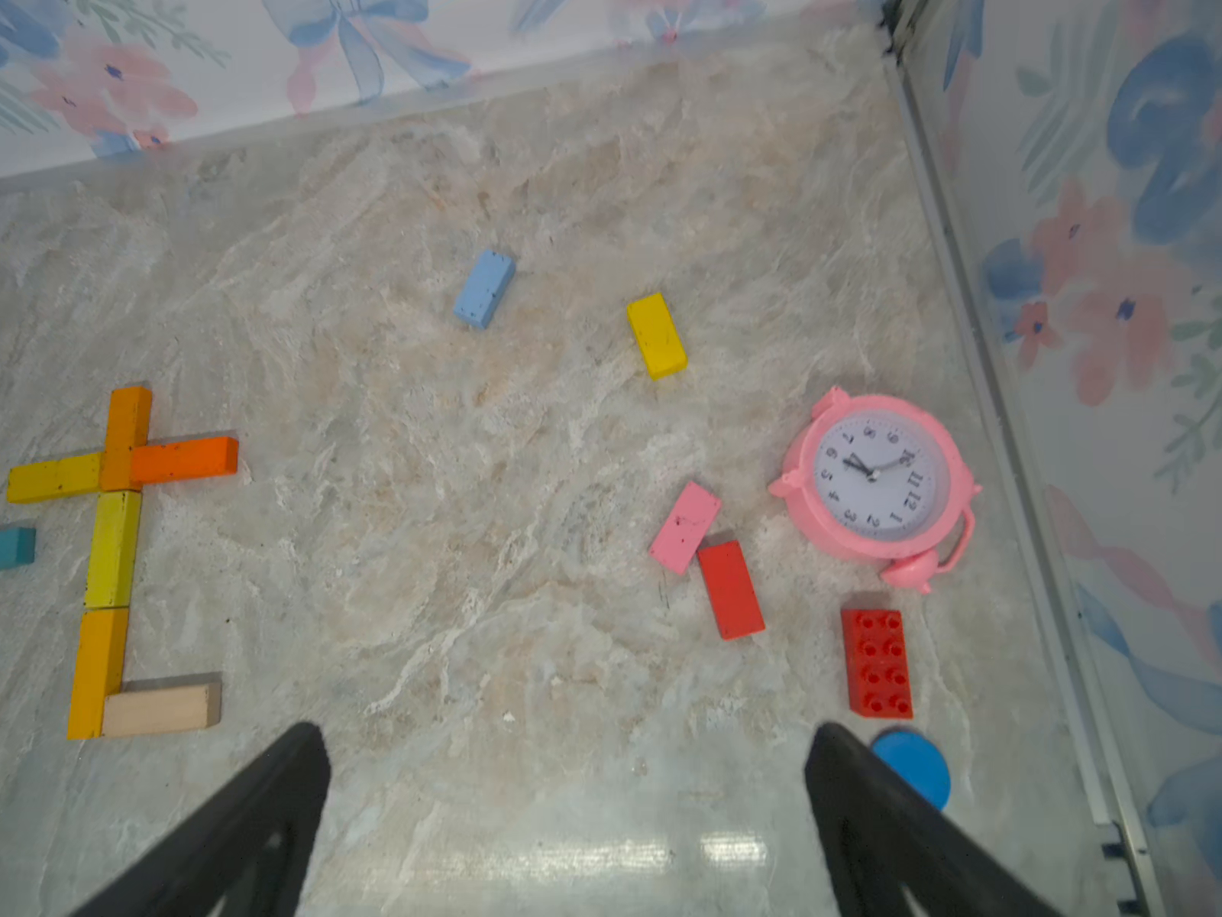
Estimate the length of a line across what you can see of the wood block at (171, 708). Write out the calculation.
Actual span ≈ 9.1 cm
Edges: (103, 716), (220, 704)
Apparent span = √((220 - 103)² + (716 - 704)²) = 118 px
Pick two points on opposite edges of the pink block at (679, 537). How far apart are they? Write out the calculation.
Actual span ≈ 6.1 cm
Edges: (664, 565), (706, 491)
Apparent span = √((706 - 664)² + (565 - 491)²) = 85 px
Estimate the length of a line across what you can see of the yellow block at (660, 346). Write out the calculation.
Actual span ≈ 6.5 cm
Edges: (642, 300), (671, 374)
Apparent span = √((671 - 642)² + (374 - 300)²) = 79 px
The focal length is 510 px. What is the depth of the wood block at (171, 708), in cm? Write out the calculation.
Depth = focal length · actual span / apparent span = 510 · 9.1 / 118 = 39.3 cm
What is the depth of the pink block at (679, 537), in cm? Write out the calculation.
Depth = focal length · actual span / apparent span = 510 · 6.1 / 85 = 36.6 cm
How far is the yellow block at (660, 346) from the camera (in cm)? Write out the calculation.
Depth = focal length · actual span / apparent span = 510 · 6.5 / 79 = 42.0 cm
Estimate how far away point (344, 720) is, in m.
0.394
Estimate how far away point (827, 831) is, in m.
0.088
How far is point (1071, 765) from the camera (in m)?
0.342
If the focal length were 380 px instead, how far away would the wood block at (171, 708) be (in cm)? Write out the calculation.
Depth = focal length · actual span / apparent span = 380 · 9.1 / 118 = 29.3 cm
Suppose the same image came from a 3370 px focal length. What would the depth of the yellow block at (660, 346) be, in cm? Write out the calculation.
Depth = focal length · actual span / apparent span = 3370 · 6.5 / 79 = 277.3 cm
